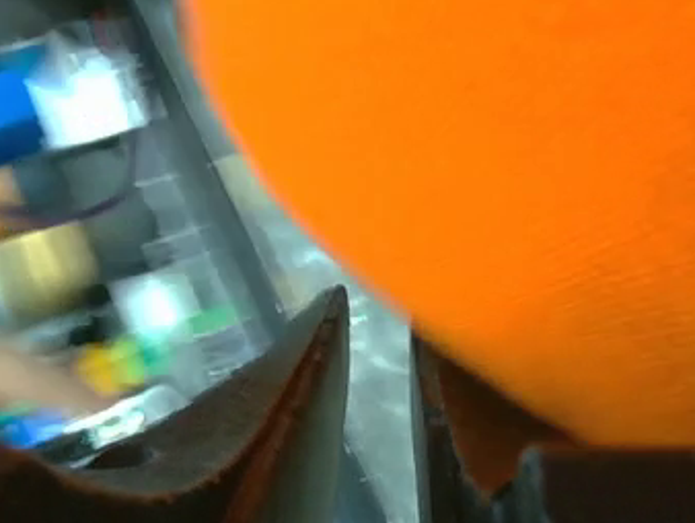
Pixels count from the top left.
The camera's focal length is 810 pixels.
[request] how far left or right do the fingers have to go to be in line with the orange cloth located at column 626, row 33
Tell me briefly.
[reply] 1.0 in right to line up with the orange cloth.
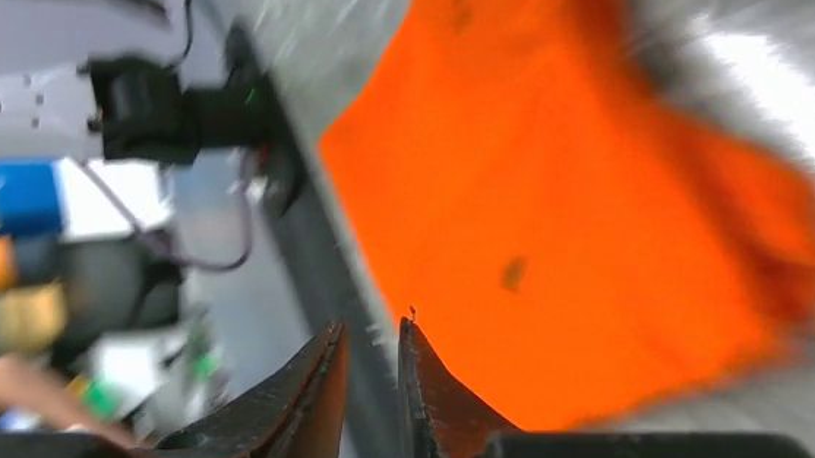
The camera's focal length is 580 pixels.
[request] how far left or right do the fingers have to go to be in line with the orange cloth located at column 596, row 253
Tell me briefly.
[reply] 3.1 in right to line up with the orange cloth.
